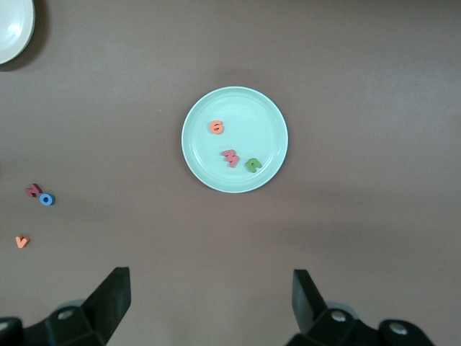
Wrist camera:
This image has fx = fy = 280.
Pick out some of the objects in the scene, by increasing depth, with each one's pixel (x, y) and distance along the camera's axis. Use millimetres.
orange number 6: [216, 127]; 529 mm
turquoise plate: [244, 120]; 531 mm
pink number 3: [230, 154]; 541 mm
blue letter O: [46, 199]; 569 mm

